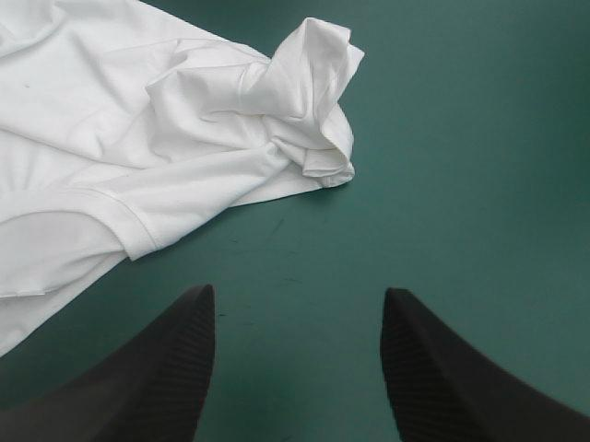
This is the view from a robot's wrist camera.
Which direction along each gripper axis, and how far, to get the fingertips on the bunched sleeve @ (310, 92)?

10mm to the right, 28mm up, 240mm forward

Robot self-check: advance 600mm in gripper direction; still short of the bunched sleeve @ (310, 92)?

No

